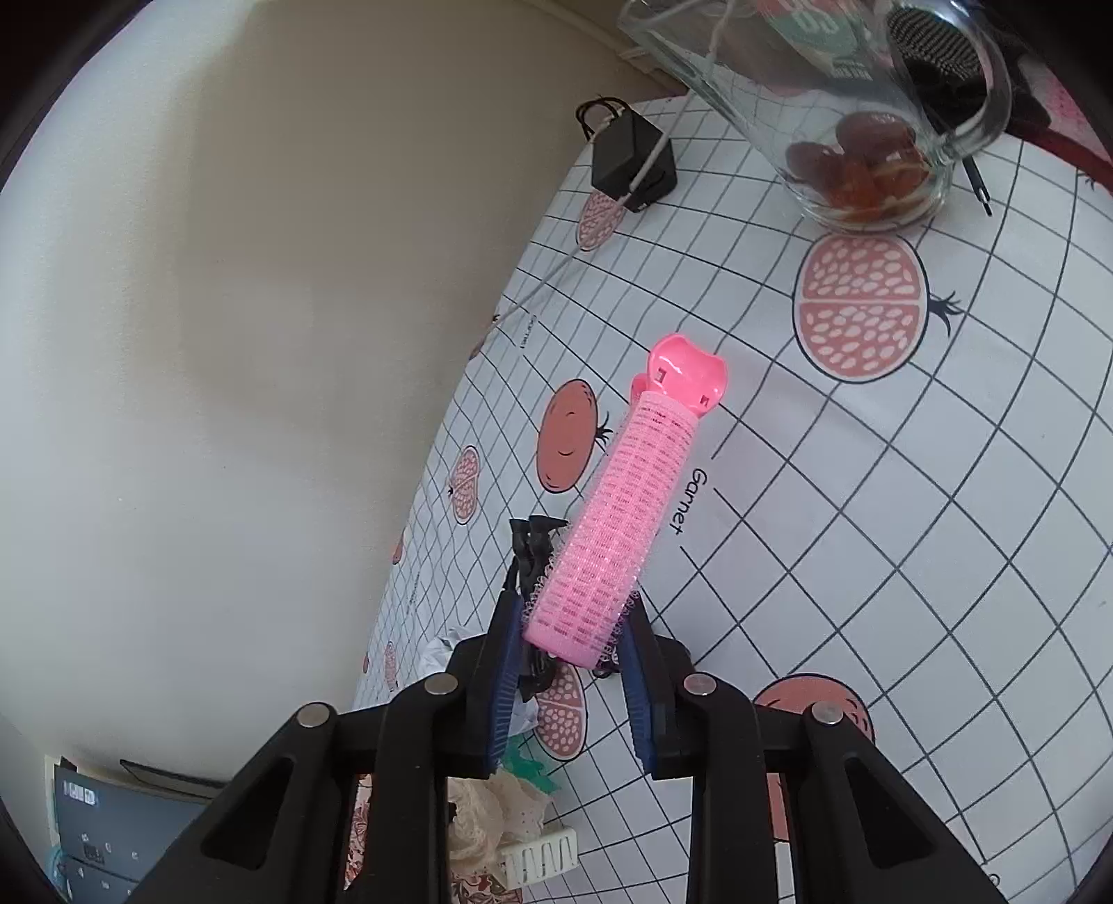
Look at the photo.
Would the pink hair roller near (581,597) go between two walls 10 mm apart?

No

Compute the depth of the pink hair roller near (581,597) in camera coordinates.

Approx. 102 mm

